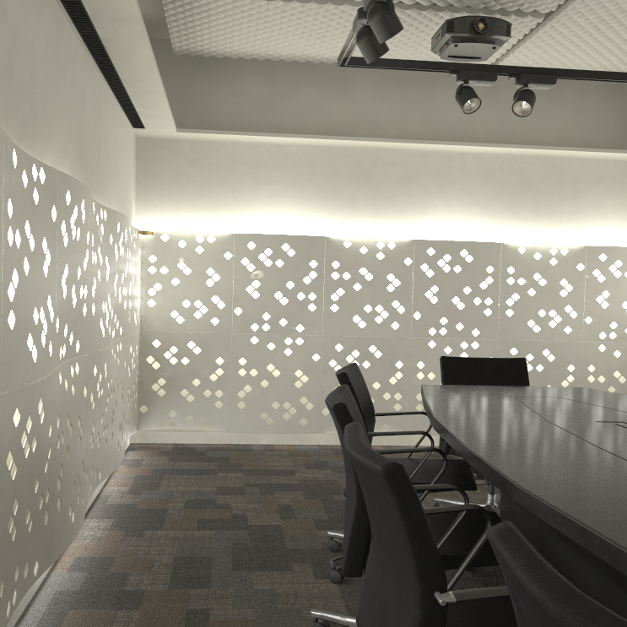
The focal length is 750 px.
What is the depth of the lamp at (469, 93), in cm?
343.4
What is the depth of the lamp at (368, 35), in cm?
274.6
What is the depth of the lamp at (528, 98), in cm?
346.9
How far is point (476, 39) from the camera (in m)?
3.679
